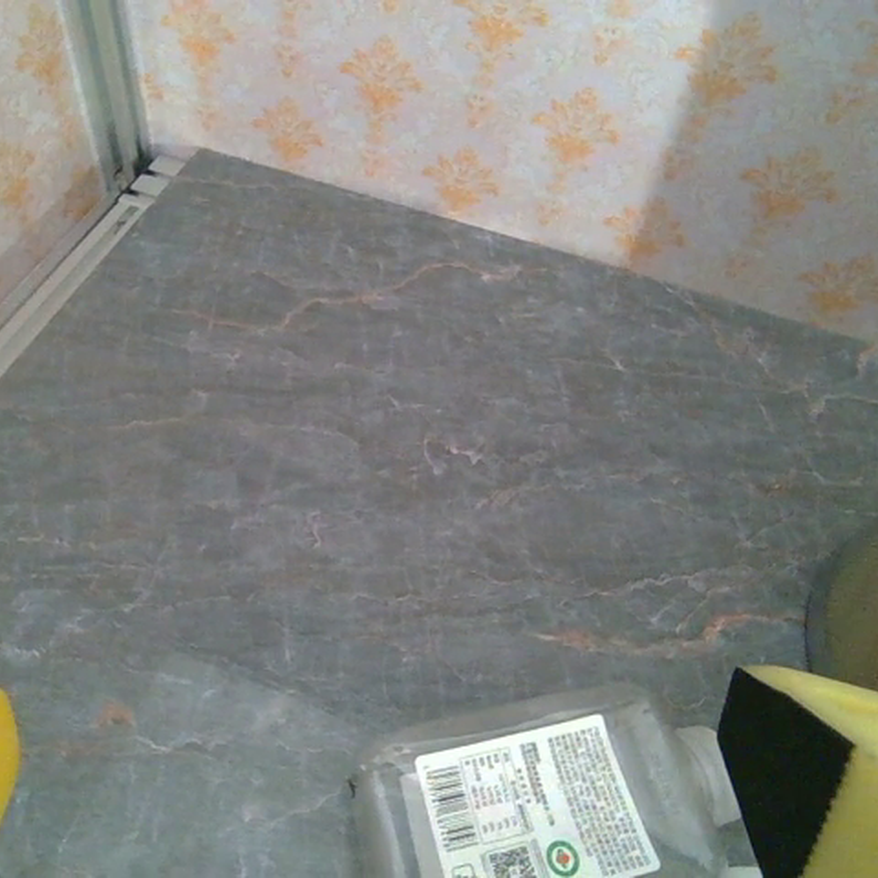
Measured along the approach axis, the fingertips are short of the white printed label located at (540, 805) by 12.6cm.
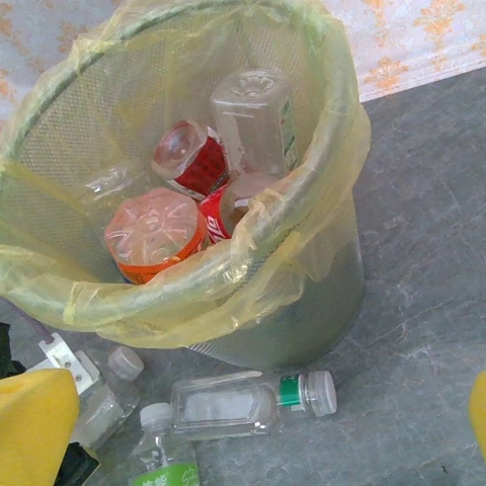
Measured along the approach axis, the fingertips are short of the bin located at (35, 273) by 12.8cm.
